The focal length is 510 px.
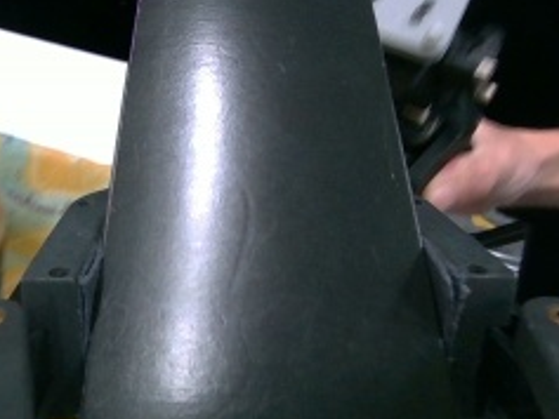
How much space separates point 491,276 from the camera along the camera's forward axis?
78mm

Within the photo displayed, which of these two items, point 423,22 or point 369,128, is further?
point 423,22

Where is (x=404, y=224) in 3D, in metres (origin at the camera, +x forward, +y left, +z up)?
(0.088, -0.020, -0.002)

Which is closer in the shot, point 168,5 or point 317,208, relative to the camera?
point 317,208

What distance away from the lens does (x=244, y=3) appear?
0.114m

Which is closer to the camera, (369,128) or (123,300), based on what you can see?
(123,300)

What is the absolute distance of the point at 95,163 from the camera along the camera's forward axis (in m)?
0.242

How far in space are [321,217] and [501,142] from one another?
223mm

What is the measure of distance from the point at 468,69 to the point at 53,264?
7.76 inches

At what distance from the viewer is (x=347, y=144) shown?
9.4cm

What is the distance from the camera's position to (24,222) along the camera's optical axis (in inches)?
7.98

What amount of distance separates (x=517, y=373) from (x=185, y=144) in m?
0.060

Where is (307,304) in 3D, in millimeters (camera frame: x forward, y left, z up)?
(79, -4, -14)

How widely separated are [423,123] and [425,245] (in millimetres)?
162

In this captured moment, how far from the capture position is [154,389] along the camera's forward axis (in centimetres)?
7.0

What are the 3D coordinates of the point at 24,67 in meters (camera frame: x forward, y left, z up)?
(0.421, 0.225, 0.127)

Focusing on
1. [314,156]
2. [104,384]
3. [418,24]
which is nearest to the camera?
[104,384]

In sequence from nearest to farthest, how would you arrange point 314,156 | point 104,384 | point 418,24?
point 104,384
point 314,156
point 418,24

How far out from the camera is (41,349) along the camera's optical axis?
0.227ft

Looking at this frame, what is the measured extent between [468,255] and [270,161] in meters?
0.035

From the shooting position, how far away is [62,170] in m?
0.224

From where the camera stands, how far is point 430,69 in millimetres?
214

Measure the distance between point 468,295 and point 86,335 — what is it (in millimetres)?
55
